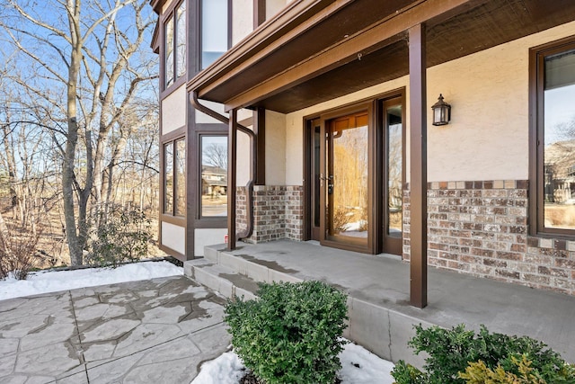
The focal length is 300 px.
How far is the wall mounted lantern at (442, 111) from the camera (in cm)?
312.5
